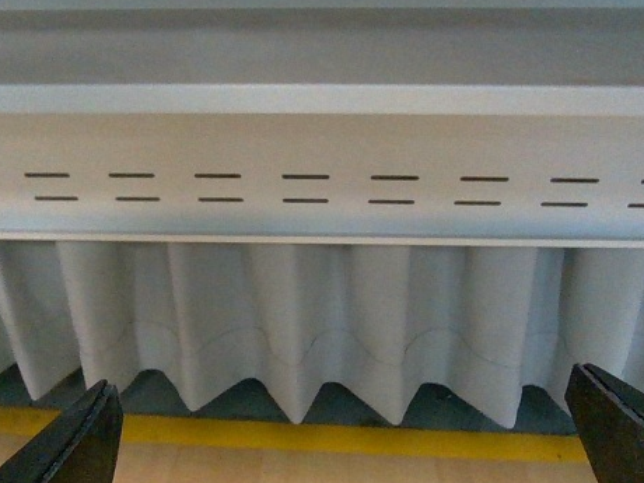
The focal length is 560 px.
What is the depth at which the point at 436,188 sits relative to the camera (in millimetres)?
609

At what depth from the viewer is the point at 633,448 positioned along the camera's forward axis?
85 millimetres

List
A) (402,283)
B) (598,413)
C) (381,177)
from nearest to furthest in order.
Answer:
1. (598,413)
2. (381,177)
3. (402,283)

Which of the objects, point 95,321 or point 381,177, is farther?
point 95,321

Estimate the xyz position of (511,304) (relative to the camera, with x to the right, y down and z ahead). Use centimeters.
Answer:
(22.9, 7.7, 69.5)

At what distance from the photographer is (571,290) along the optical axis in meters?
0.717

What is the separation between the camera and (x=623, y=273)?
2.191 feet

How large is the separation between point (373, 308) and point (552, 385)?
276mm

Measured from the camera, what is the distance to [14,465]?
7.1 centimetres

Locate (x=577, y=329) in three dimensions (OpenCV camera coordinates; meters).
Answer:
(0.318, 0.111, 0.718)

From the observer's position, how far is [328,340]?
776mm

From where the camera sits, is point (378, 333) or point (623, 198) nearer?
point (623, 198)

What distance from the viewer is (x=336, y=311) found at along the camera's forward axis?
0.770 m

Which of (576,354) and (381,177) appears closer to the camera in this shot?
(381,177)

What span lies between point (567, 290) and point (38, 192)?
2.145 feet

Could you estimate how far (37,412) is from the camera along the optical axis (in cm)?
76.2

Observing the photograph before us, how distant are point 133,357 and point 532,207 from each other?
531 millimetres

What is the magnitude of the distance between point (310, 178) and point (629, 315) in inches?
16.16

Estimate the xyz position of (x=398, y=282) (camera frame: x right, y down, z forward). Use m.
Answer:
(0.092, 0.050, 0.694)

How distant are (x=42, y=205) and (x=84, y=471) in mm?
632

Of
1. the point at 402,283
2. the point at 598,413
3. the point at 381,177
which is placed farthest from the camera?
the point at 402,283

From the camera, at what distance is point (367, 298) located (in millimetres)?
730

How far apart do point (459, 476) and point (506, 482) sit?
57mm
